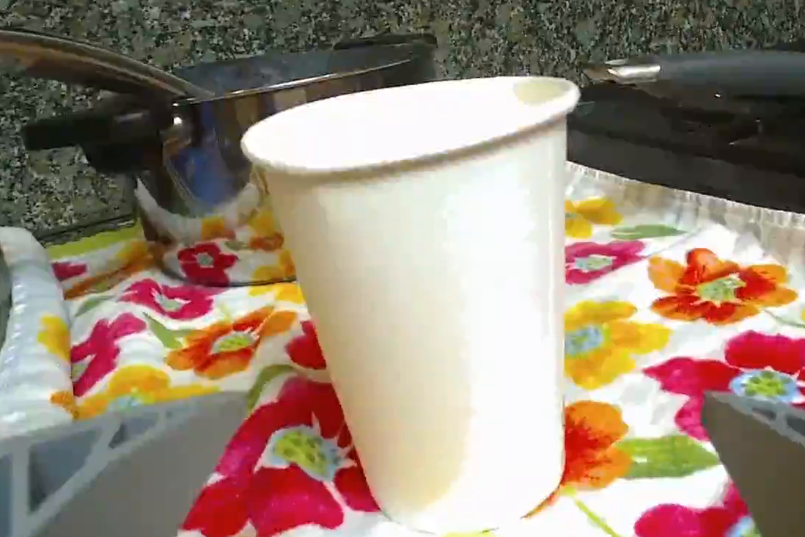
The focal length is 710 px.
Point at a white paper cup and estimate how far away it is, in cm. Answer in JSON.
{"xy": [415, 199], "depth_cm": 14.3}
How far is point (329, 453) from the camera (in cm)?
22.1
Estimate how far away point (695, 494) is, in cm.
18.5
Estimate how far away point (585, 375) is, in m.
0.25
